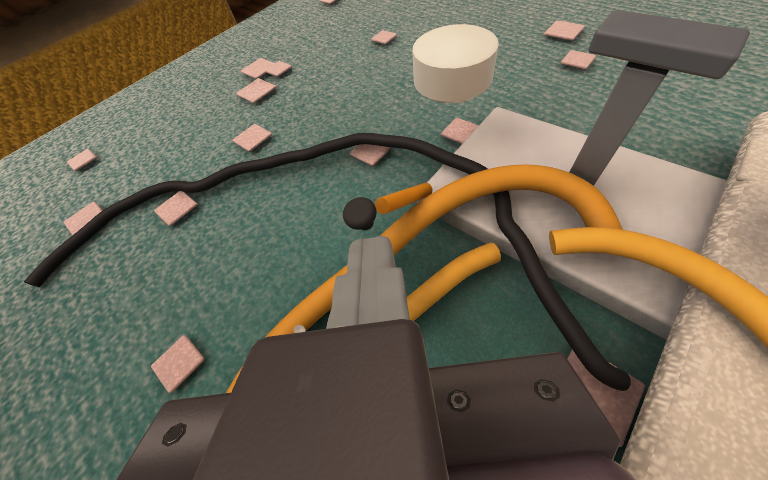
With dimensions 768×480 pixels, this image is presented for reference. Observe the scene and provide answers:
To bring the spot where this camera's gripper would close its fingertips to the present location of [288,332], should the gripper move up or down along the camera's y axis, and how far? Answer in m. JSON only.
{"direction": "down", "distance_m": 0.045}

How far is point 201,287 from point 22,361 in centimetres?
12.8

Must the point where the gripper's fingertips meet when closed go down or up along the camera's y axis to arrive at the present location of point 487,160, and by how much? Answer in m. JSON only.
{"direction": "up", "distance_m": 0.072}

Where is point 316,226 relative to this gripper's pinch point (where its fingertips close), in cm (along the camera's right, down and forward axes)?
(-4.9, -2.1, 8.6)

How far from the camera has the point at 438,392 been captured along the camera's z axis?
0.065m

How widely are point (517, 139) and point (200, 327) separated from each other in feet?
0.894

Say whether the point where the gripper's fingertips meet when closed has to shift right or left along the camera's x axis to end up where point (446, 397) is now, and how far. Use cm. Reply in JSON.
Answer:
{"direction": "right", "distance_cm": 1.8}

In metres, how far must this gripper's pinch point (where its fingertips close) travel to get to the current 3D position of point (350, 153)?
0.151

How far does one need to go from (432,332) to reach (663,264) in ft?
0.401

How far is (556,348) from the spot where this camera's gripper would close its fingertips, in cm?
11.7

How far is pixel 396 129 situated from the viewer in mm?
295

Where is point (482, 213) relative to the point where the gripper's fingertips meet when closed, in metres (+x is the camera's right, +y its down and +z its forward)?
(0.072, -0.029, 0.051)

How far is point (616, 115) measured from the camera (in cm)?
15.2

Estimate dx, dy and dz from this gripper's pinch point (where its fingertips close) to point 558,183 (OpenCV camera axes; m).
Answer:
(0.111, -0.045, 0.027)

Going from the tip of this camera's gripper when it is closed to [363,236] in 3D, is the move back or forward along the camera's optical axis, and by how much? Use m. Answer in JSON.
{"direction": "forward", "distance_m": 0.075}

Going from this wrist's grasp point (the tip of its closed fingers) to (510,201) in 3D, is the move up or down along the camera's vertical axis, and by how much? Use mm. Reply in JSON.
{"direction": "up", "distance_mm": 36}

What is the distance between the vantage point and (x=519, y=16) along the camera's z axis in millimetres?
379

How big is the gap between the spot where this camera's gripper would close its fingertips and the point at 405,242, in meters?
0.043

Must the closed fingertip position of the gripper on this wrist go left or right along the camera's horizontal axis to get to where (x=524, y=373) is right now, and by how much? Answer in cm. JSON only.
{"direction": "right", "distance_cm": 3.5}

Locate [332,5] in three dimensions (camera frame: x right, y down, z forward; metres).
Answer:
(-0.079, -0.360, 0.469)
